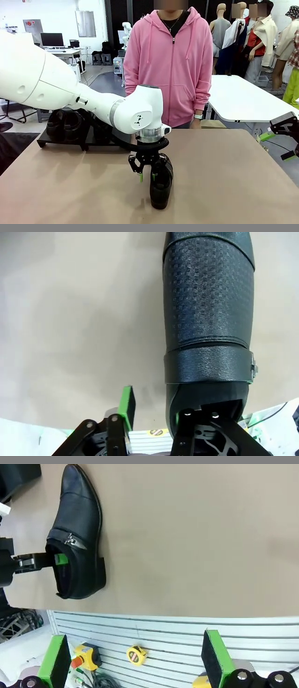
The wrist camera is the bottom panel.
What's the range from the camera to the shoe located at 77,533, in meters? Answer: 0.456 m
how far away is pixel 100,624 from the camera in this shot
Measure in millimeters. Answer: 820 mm
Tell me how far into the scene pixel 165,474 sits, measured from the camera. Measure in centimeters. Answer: 37.5 cm
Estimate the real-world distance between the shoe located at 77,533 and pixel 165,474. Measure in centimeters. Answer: 19.7 cm
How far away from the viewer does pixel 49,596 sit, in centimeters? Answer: 70.2 cm
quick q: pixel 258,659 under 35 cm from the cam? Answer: nope
